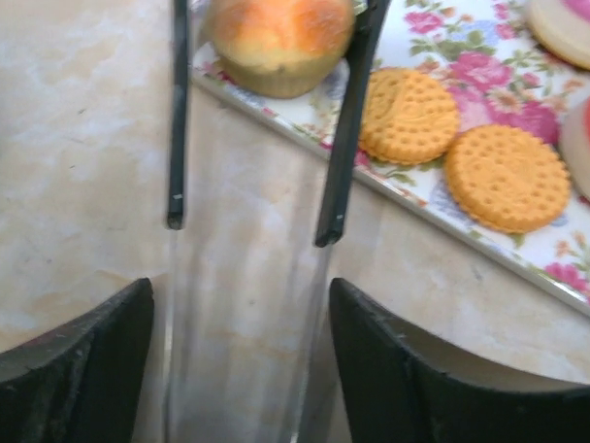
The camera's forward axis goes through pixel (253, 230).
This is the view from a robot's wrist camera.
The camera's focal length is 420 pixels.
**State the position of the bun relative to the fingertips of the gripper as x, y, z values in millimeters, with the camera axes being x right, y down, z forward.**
(14, -98, 16)

